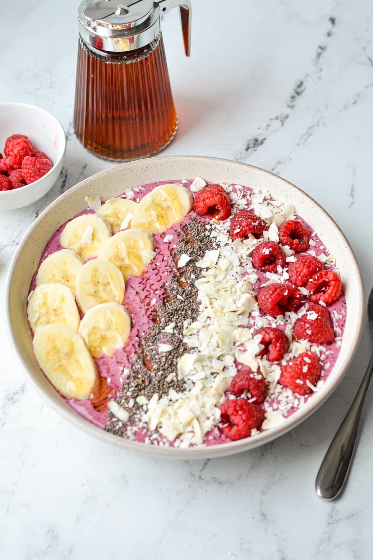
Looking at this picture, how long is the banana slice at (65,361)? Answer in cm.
4.2
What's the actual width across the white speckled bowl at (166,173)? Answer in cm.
19.3
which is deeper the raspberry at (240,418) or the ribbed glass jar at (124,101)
ribbed glass jar
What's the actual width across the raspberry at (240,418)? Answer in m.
0.022
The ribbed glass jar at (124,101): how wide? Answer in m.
0.071
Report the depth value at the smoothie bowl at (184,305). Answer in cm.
43.5
